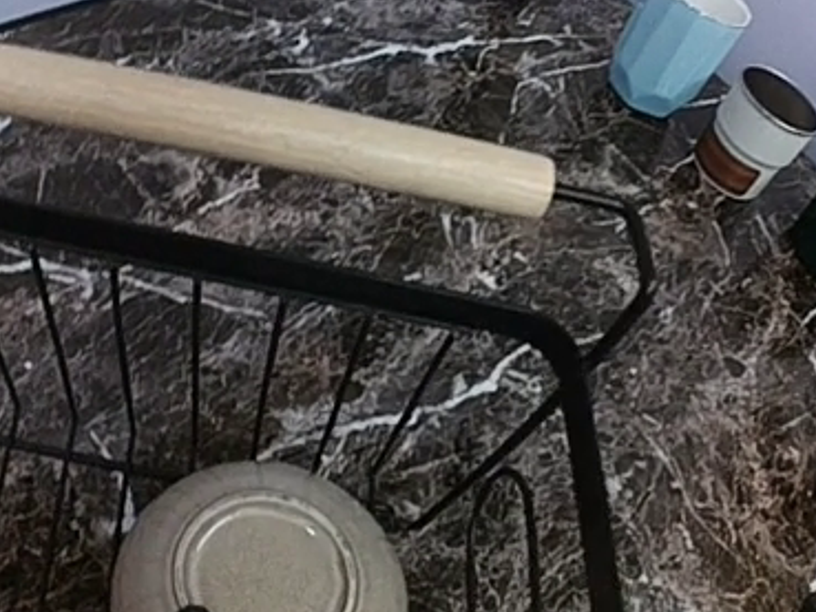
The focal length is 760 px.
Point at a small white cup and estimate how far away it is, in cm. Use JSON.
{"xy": [766, 122], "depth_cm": 51.9}
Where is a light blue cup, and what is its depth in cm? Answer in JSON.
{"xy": [688, 23], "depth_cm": 52.4}
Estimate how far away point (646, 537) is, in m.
0.365
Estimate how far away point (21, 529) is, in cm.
25.9
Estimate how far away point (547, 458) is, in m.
0.377
